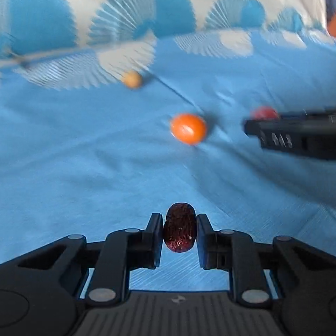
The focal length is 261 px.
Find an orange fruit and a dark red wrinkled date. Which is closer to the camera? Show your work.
Orange fruit: at (189, 128), depth ≈ 29.1 cm
Dark red wrinkled date: at (179, 227), depth ≈ 13.3 cm
Compare the depths: 13.3 < 29.1
Closer to the camera: dark red wrinkled date
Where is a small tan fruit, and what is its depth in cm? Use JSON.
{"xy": [132, 79], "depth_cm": 36.2}
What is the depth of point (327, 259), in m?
0.074
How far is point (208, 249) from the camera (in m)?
0.105
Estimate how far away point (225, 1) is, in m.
0.595
